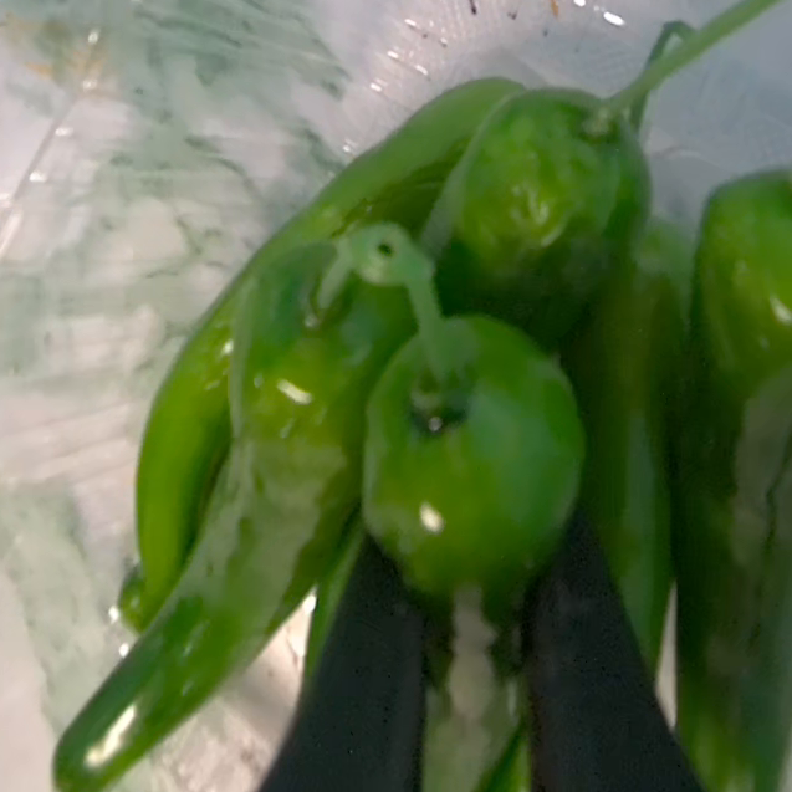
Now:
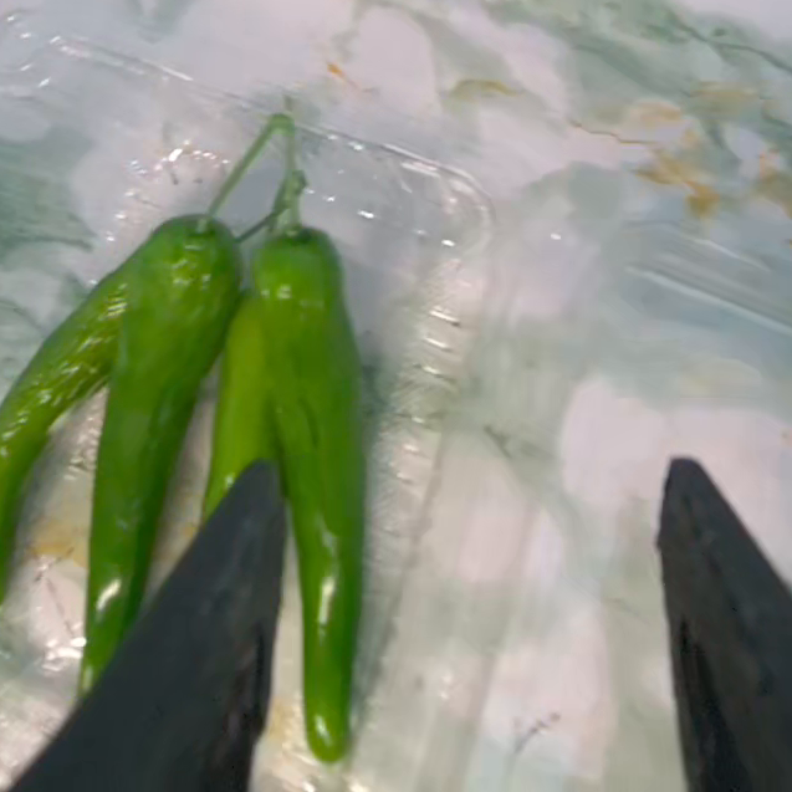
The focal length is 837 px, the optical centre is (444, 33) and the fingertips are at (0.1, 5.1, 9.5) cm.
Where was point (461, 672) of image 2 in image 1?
out of view
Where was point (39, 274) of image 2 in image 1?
[261, 117]
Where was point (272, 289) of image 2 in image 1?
[765, 293]
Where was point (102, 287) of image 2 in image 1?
[367, 165]
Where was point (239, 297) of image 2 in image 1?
[623, 257]
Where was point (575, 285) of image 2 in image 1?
out of view
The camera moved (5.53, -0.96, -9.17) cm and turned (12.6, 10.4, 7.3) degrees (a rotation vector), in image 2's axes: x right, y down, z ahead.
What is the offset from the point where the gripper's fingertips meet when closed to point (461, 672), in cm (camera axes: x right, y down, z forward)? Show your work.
In image 1: out of view, so can't triangulate
Depth by eye ≈ 18.6 cm
Right of the camera ≈ 0.3 cm
Down from the camera ≈ 13.3 cm
Offset = (right, down, depth) - fingertips = (0.3, 13.3, 18.6) - (0.1, 5.1, 9.5) = (0.2, 8.2, 9.1) cm
If I closed now, would that point be between the fingertips? no
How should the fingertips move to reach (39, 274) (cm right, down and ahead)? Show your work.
In image 1: (261, 117)
Lens distortion: small, but non-square pixels can throw off triangulation
Depth by eye ≈ 22.6 cm
Right of the camera ≈ -11.0 cm
Down from the camera ≈ 6.1 cm
Offset = (right, down, depth) - fingertips = (-11.0, 6.1, 22.6) - (0.1, 5.1, 9.5) = (-11.1, 1.0, 13.1) cm
If I closed now, would that point be between the fingertips? no
